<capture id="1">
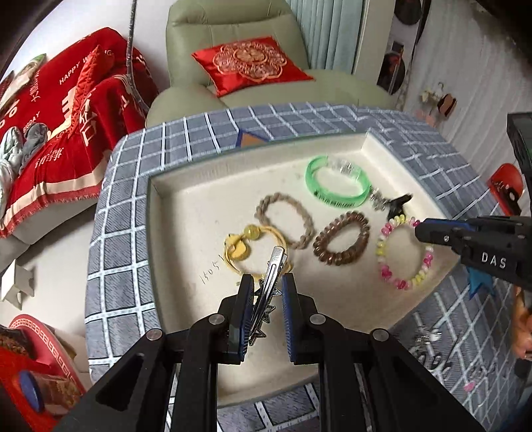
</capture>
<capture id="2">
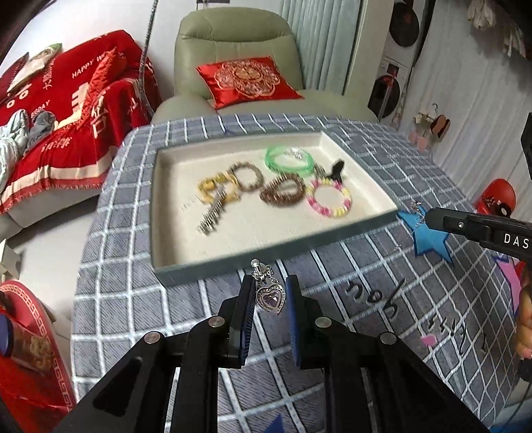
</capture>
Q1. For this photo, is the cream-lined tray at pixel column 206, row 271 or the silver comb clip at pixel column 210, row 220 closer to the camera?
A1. Should be the cream-lined tray.

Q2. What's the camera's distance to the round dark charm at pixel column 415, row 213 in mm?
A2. Its depth is about 283 mm.

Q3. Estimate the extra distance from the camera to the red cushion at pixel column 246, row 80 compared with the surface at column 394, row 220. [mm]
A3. The red cushion at pixel column 246, row 80 sits 549 mm further back.

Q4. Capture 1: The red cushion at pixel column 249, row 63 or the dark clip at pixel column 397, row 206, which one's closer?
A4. Going with the dark clip.

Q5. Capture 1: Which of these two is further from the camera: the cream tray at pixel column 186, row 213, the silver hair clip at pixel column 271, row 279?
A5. That would be the cream tray.

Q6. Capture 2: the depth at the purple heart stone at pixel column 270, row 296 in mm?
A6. About 123 mm from the camera.

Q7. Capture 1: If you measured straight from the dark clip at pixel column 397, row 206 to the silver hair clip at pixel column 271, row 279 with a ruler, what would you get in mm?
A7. That's roughly 161 mm.

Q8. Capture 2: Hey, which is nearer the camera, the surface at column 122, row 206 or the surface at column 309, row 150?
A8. The surface at column 122, row 206 is nearer the lens.

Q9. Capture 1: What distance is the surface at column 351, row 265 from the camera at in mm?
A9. Somewhere near 168 mm.

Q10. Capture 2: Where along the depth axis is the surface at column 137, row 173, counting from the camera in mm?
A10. 283 mm, roughly.

